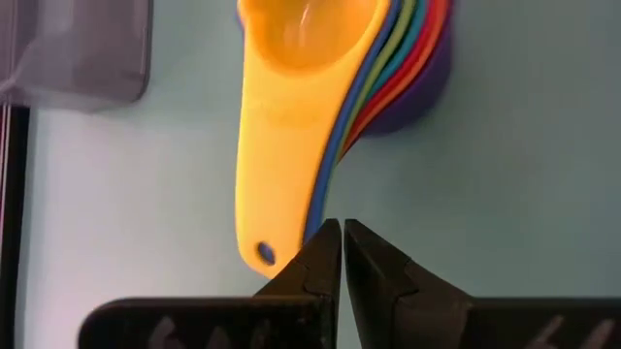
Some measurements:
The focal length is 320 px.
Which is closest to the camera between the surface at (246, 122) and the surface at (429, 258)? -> the surface at (246, 122)
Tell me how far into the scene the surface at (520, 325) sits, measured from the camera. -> about 4cm
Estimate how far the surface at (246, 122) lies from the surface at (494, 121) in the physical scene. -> about 11cm
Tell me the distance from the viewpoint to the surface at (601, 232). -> about 12cm
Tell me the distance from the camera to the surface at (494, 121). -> about 14cm
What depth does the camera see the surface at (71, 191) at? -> about 31cm
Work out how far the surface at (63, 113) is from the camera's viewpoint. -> about 32cm
